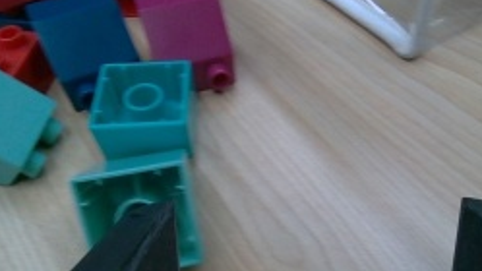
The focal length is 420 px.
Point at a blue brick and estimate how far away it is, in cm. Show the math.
Pixel: (80, 26)
Opposite edges: (48, 60), (124, 26)
Apparent size = √((124 - 48)² + (60 - 26)²) = 83 px
Physical size ≈ 3.1 cm
Depth = focal length × physical size / apparent size = 420 × 3.1 / 83 = 15.7 cm
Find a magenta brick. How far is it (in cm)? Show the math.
Pixel: (179, 8)
Opposite edges: (149, 48), (224, 29)
Apparent size = √((224 - 149)² + (48 - 29)²) = 77 px
Physical size ≈ 3.0 cm
Depth = focal length × physical size / apparent size = 420 × 3.0 / 77 = 16.4 cm
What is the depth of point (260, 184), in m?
0.153
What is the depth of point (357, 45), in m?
0.197
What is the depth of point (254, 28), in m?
0.203
